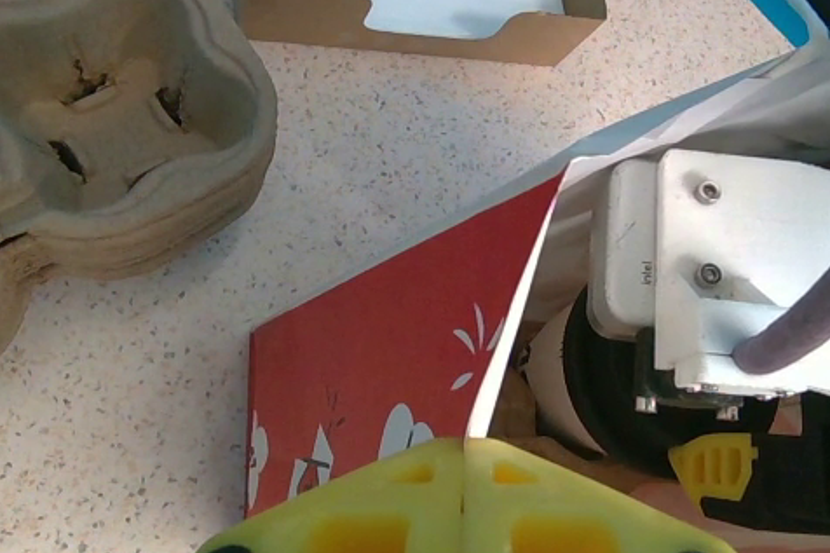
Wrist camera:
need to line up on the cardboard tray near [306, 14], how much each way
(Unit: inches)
Left 3.3 inches, up 0.4 inches.

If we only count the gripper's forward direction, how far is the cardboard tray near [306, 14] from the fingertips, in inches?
11.5 inches.

